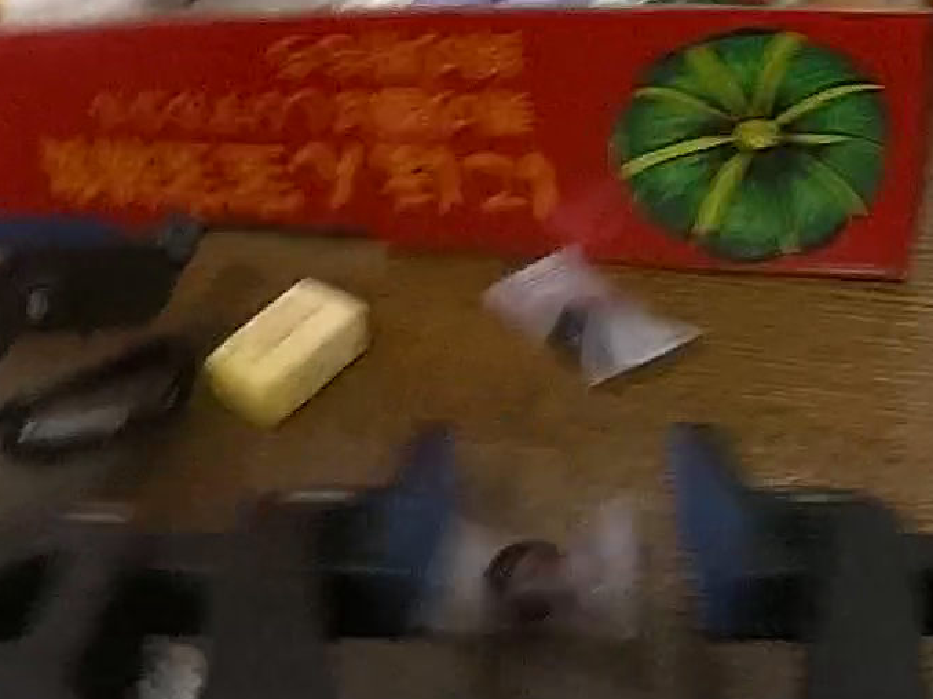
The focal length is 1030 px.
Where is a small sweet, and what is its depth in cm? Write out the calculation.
Position in the image: (308, 332)
Endpoints: (225, 404), (353, 297)
Span in pixels = sqrt((353 - 225)^2 + (404 - 297)^2) = 167 px
Real span: about 3.8 cm
Depth = focal length * real span / span in pixels = 1030 * 3.8 / 167 = 23.4 cm
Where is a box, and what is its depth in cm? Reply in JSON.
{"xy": [768, 139], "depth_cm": 21.3}
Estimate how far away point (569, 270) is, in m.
0.240
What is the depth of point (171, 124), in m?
0.250
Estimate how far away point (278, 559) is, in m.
0.080
